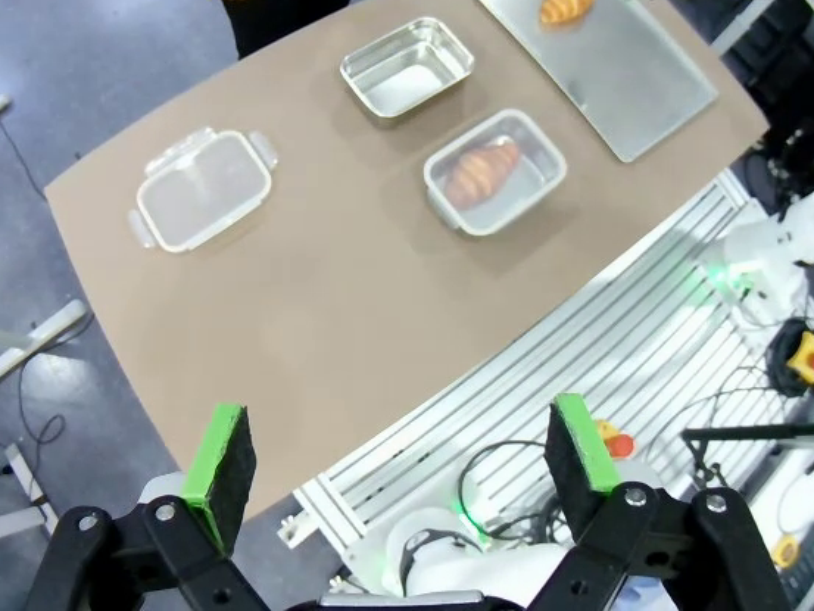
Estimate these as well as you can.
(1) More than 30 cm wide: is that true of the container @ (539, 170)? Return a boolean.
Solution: false
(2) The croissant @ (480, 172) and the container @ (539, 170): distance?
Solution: 10.8 cm
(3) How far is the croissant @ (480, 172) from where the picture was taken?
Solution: 73.6 cm
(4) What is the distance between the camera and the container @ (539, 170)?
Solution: 78.0 cm
